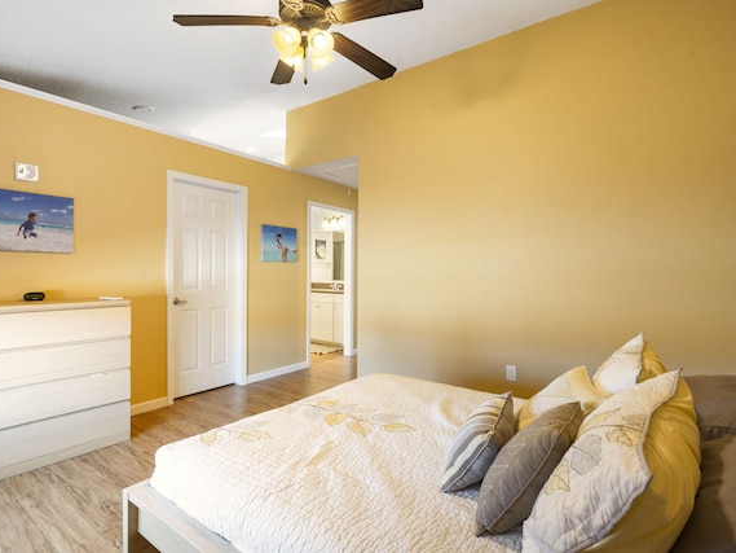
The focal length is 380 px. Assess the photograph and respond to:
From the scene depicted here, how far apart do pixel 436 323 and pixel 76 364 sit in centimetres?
260

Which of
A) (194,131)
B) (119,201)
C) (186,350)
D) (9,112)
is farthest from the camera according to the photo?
(194,131)

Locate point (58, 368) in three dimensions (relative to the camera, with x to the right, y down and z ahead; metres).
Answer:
(-1.94, 0.58, 2.41)

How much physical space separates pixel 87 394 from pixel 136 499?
5.08 ft

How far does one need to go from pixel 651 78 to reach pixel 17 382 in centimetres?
432

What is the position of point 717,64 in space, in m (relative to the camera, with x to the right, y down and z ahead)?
(2.08, -1.26, 2.22)

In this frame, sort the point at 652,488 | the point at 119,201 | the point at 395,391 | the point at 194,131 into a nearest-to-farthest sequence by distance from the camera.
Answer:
the point at 652,488 → the point at 395,391 → the point at 119,201 → the point at 194,131

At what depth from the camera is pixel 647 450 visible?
717mm

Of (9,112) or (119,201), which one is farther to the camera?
(119,201)

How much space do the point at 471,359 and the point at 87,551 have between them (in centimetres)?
255

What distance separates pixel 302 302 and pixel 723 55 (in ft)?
13.6

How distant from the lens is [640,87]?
243 centimetres

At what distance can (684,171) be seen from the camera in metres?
2.30

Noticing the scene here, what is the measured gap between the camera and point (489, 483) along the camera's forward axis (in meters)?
0.96

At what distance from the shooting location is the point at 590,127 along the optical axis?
2585mm

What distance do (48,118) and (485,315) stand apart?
11.6 ft

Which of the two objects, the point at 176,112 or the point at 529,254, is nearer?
the point at 529,254

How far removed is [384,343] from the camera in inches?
140

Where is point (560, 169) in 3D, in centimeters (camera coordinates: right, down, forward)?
(138, -77, 269)

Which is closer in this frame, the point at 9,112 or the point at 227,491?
the point at 227,491

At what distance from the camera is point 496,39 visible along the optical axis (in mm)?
2980

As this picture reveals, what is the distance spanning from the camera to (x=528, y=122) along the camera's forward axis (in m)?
2.82

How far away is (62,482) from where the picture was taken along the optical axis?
221cm
